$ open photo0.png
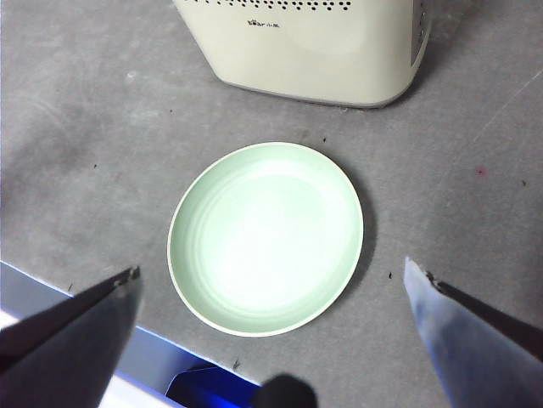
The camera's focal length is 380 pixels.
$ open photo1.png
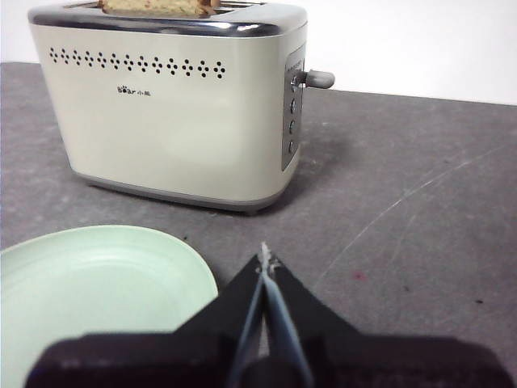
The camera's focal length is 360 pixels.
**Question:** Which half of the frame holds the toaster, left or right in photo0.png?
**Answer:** right

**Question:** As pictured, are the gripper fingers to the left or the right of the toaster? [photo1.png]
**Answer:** right

